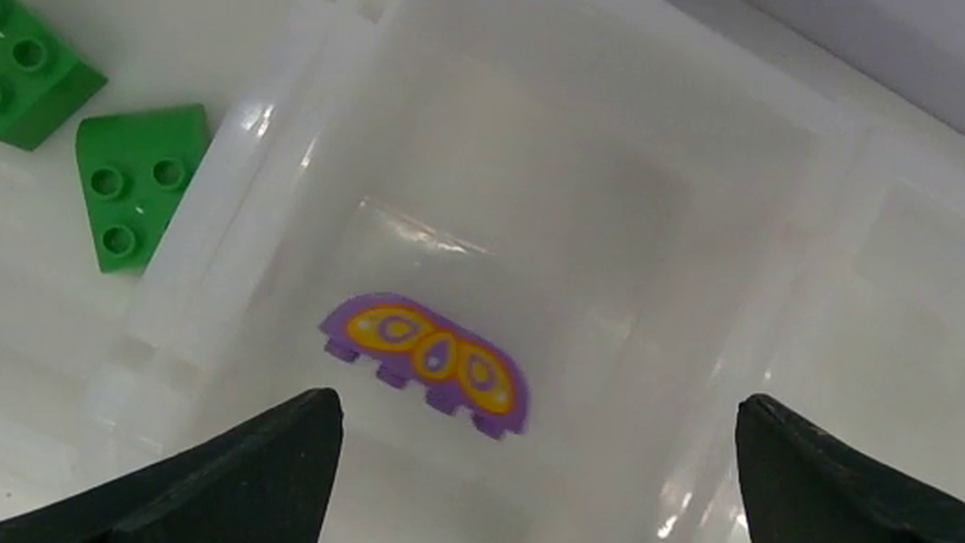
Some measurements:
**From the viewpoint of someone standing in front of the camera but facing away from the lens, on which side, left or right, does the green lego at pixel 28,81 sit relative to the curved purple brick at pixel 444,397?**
left

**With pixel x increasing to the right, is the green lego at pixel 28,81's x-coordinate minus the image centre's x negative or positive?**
negative

